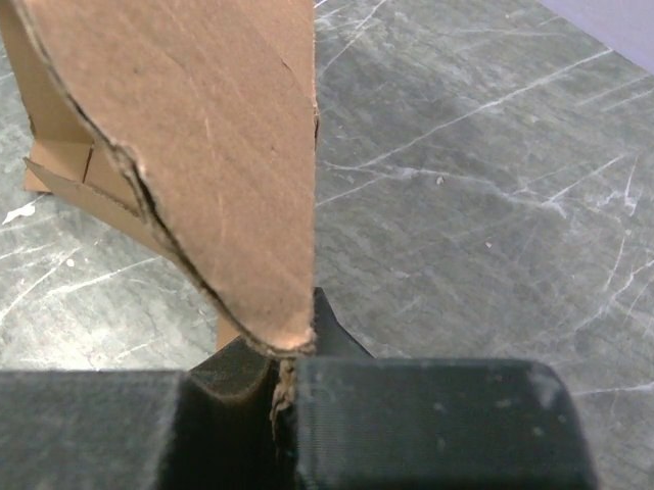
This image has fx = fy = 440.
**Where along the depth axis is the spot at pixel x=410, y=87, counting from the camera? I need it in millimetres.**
470 mm

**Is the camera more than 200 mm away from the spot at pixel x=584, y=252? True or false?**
true

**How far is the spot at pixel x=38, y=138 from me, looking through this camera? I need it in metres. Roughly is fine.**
0.45 m

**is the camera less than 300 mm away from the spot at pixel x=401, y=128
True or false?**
false

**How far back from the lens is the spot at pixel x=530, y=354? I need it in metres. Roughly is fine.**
0.37 m

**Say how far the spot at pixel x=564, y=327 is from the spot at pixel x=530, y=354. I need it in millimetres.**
39 mm

